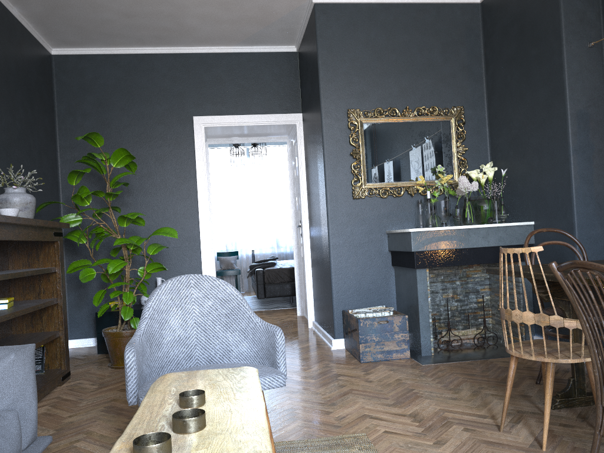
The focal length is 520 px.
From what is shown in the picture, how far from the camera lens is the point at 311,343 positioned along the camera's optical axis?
15.4ft

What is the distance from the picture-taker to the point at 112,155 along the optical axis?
419 cm

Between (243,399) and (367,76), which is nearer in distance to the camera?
(243,399)

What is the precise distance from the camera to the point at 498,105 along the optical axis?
446 centimetres

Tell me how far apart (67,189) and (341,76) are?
9.68ft

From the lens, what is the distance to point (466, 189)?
426 centimetres

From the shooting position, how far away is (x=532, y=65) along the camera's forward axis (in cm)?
393

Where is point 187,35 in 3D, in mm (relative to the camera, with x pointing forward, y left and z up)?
(5119, 1117, 1949)

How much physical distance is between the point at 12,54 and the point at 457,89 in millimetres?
3757

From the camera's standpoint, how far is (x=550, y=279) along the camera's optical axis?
2272 millimetres

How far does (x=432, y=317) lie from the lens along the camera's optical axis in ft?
14.8

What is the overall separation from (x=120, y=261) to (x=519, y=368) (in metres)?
3.04

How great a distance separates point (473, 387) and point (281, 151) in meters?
7.56

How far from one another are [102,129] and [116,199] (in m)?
0.73

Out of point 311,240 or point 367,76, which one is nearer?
point 367,76

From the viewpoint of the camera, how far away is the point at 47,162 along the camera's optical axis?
495cm

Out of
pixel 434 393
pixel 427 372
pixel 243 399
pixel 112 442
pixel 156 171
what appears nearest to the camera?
pixel 243 399

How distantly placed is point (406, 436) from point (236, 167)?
8.06 m

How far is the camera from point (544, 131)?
151 inches

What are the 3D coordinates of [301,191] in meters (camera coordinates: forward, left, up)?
(5.56, 0.00, 0.46)

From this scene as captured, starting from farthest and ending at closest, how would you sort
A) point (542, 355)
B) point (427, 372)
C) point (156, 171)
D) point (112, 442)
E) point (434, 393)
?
point (156, 171)
point (427, 372)
point (434, 393)
point (112, 442)
point (542, 355)

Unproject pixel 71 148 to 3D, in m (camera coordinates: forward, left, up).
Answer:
(5.27, 2.32, 0.87)

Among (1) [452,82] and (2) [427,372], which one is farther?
(1) [452,82]
